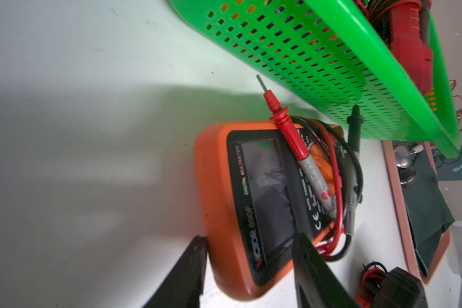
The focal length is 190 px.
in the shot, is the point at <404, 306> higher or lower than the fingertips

lower

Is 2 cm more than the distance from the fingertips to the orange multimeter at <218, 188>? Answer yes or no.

no

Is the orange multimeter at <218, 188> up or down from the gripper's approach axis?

up

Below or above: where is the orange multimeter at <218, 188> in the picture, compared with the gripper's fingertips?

above

